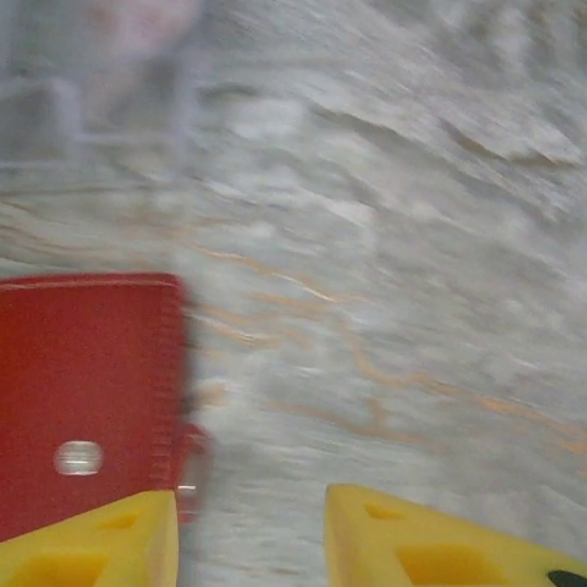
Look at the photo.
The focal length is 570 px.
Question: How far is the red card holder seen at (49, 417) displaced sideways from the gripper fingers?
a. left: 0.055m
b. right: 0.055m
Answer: a.

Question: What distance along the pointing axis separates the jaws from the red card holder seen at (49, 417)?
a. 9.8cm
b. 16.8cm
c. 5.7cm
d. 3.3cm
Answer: c.

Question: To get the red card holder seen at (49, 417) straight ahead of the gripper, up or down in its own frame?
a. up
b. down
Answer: b.

